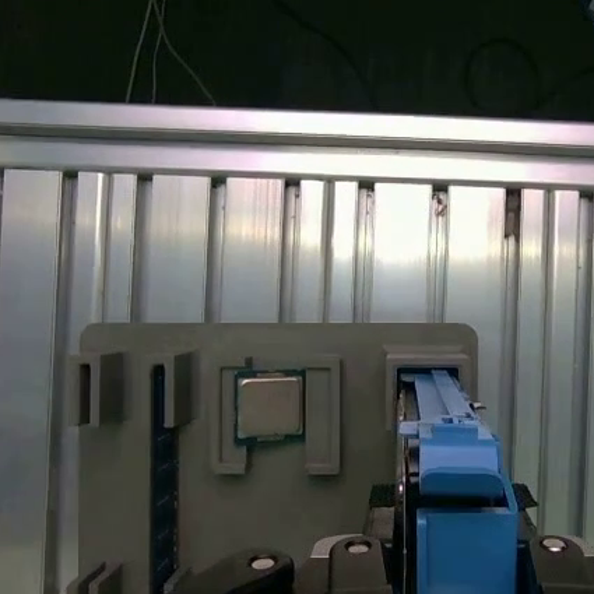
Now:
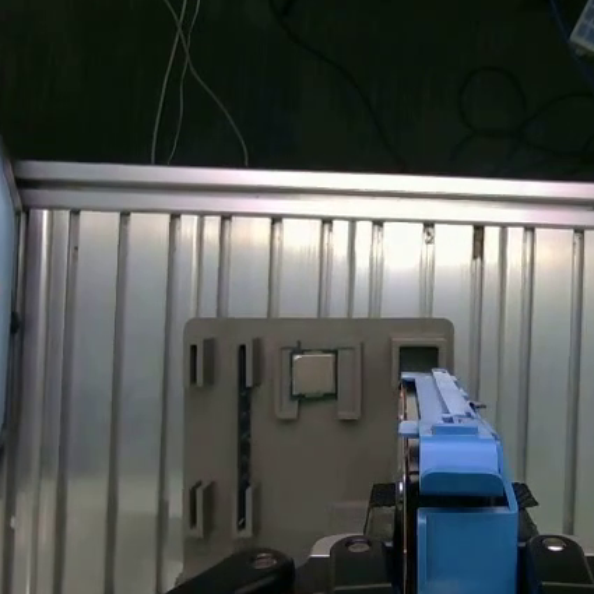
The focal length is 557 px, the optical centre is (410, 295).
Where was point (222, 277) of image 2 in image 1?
[139, 266]
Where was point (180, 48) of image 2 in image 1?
[153, 18]
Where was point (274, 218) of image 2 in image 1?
[215, 178]
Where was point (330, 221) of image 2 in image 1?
[297, 182]
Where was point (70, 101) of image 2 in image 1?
[29, 77]
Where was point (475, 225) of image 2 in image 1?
[509, 188]
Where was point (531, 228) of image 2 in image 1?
[589, 193]
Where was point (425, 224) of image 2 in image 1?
[435, 186]
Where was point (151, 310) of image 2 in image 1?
[35, 313]
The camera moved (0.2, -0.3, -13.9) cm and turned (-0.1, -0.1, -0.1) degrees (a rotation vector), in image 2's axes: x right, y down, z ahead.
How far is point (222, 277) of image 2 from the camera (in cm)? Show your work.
Match in image 1: (139, 266)
Lens distortion: small
Without the rotation = (139, 266) rotated by (0.1, 0.1, 0.1) degrees = (140, 265)
Shift in x = 140 - 222 = -82 px
Pixels from centre = 140 - 410 = -270 px
Depth = (focal length * move right - pixels from centre * move ahead) / shift = (557 * 0.2 - (-270) * (-13.9)) / (-82) = (111.4 - 3753) / (-82) = -3641.6 / (-82) = 44.4 cm
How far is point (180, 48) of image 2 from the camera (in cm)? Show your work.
Match in image 1: (153, 18)
Lens distortion: small
Without the rotation = (153, 18) rotated by (0.1, 0.1, 0.1) degrees = (154, 17)
Shift in y = 17 - 48 = -31 px
Pixels from centre = 17 - 295 = -278 px
Depth = (focal length * move down - pixels from centre * move ahead) / shift = (557 * (-0.3) - (-278) * (-13.9)) / (-31) = (-167.1 - 3864.2) / (-31) = -4031.3 / (-31) = 130.0 cm
